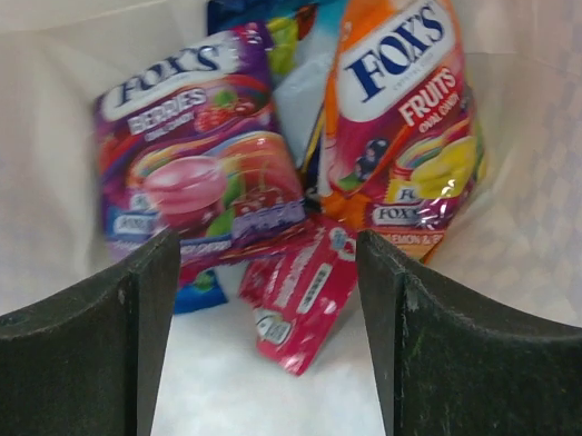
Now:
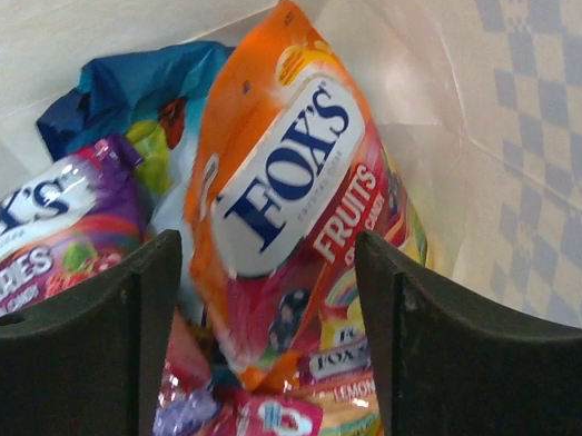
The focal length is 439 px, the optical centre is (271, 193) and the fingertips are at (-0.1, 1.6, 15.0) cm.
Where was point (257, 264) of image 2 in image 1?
[358, 111]
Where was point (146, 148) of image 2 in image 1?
[279, 38]
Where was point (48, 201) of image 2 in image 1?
[205, 61]
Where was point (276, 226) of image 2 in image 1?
[377, 87]
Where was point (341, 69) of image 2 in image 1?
out of view
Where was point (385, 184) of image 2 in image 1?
[461, 88]
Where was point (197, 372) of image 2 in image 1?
[294, 190]
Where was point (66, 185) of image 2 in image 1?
[220, 51]
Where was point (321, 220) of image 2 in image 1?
[409, 94]
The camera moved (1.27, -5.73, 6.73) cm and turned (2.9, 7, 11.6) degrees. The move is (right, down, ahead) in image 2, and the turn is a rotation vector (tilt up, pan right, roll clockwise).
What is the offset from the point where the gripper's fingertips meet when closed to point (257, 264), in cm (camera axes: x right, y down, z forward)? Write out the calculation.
In image 1: (358, 111)
Lens distortion: small
Without the rotation = (358, 111) rotated by (-2.9, -7, -11.6) degrees = (288, 125)
Parallax in y = 125 − 264 = -139 px
Pixels from centre = 125 − 193 = -68 px
Depth = (focal length × move down − pixels from centre × move ahead) / parallax = (439 × (-5.73) − (-68) × 6.73) / (-139) = (-2515.47 − (-457.64)) / (-139) = -2057.83 / (-139) = 14.8 cm
Right of the camera = (x − centre x) × depth / focal length = (257 − 271) × 14.8 / 439 = -0.5 cm
Down from the camera = (y − centre y) × depth / focal length = (264 − 193) × 14.8 / 439 = 2.4 cm
Offset = (right, down, depth) − fingertips = (-0.5, 2.4, 14.8) − (-0.1, 1.6, 15.0) = (-0.4, 0.8, -0.2) cm
Would closing now pinch that exact spot? yes
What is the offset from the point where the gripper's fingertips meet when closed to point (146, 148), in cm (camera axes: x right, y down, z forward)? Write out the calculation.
In image 1: (279, 38)
Lens distortion: small
Without the rotation = (279, 38) rotated by (-2.9, -7, -11.6) degrees = (197, 68)
Parallax in y = 68 − 148 = -80 px
Pixels from centre = 68 − 193 = -125 px
Depth = (focal length × move down − pixels from centre × move ahead) / parallax = (439 × (-5.73) − (-125) × 6.73) / (-80) = (-2515.47 − (-841.25)) / (-80) = -1674.22 / (-80) = 20.9 cm
Right of the camera = (x − centre x) × depth / focal length = (146 − 271) × 20.9 / 439 = -6.0 cm
Down from the camera = (y − centre y) × depth / focal length = (148 − 193) × 20.9 / 439 = -2.1 cm
Offset = (right, down, depth) − fingertips = (-6.0, -2.1, 20.9) − (-0.1, 1.6, 15.0) = (-5.9, -3.7, 5.9) cm
Would closing now pinch that exact spot? no
